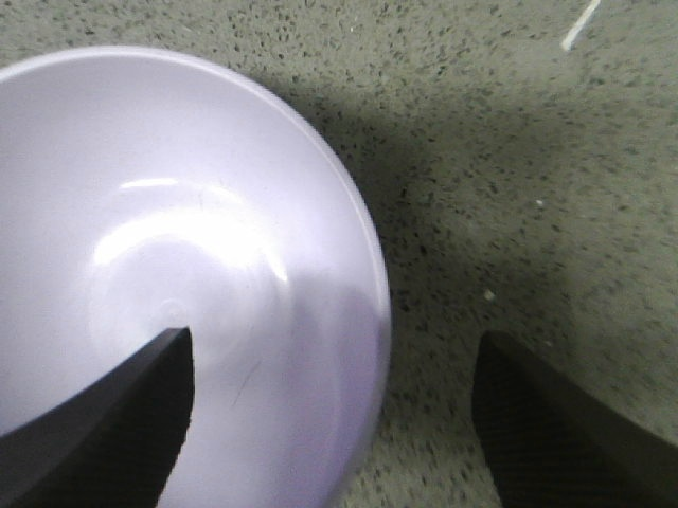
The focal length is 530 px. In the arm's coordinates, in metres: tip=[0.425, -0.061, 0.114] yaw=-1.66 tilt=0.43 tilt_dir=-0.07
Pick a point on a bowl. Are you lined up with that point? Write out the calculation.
Bowl: pixel (173, 200)
Going straight down, the gripper lands at: (339, 350)
Gap right in the picture ≈ -0.055 m
Gap up in the picture ≈ 0.044 m
Picture right, in the arm's axes = (cos(yaw), sin(yaw)) = (cos(-1.66), sin(-1.66)) = (-0.089, -0.996)
Picture up, in the arm's axes = (-sin(yaw), cos(yaw)) = (0.996, -0.089)
Move = gap right × picture right + gap up × picture up = -0.055 × (-0.089, -0.996) + 0.044 × (0.996, -0.089) = (0.049, 0.051) m
Goal = tip + move = (0.425, -0.061) + (0.049, 0.051) = (0.474, -0.010) m
Length of the move = √(0.049² + 0.051²) = 0.071 m
Lined up (within 0.02 m)? 0.071 ≥ 0.02, so no
